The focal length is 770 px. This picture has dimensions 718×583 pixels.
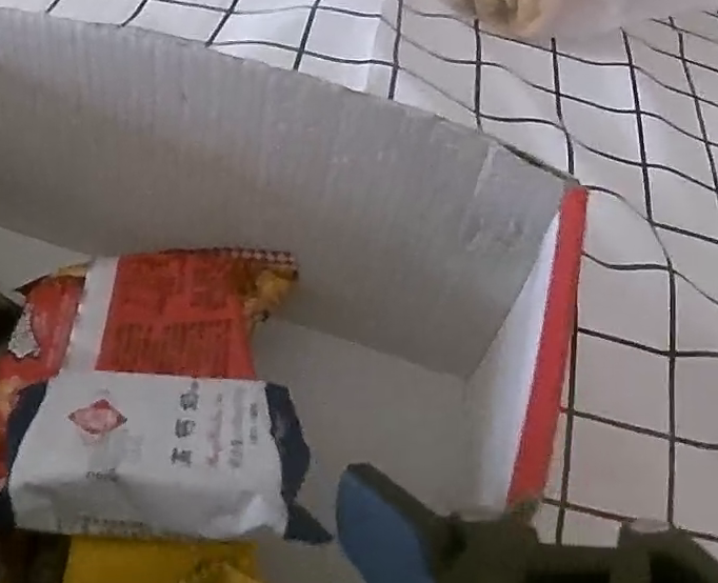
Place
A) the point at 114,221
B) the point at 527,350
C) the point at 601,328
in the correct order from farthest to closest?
the point at 601,328, the point at 114,221, the point at 527,350

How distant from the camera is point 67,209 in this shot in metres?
0.265

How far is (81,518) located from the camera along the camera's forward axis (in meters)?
0.157

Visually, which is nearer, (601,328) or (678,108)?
(601,328)

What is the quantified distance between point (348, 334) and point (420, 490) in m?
0.061

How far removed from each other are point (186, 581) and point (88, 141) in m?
0.143

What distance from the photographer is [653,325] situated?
1.037 feet

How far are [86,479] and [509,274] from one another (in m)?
0.137

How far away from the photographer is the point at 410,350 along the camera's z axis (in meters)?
0.278

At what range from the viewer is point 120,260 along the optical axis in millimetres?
245

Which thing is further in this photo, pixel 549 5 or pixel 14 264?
pixel 549 5

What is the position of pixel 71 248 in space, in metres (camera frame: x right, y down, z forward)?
(-0.108, -0.016, 0.282)

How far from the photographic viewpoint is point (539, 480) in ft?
0.509

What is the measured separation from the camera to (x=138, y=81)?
0.216 m

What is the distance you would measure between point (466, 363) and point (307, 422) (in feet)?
0.195

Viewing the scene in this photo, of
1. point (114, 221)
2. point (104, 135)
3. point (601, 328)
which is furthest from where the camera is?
point (601, 328)

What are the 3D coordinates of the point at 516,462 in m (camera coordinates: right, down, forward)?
(0.034, 0.035, 0.160)

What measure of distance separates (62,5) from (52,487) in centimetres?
30.8

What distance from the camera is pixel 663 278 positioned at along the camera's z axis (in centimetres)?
33.1

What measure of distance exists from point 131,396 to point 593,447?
17.6 cm

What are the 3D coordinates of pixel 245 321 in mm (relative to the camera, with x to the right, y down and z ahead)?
(-34, 9, 234)

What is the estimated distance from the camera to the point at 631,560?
0.084 m

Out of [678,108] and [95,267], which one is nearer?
[95,267]
